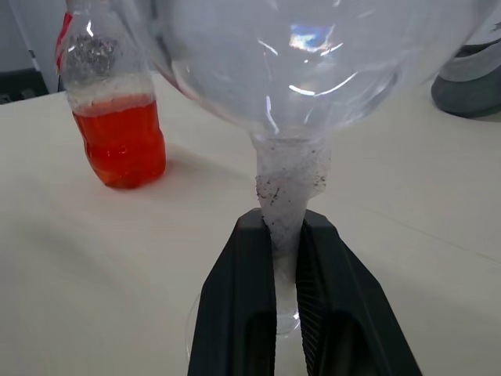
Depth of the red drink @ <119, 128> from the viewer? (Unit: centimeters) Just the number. 24
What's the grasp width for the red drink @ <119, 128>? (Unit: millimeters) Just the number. 63
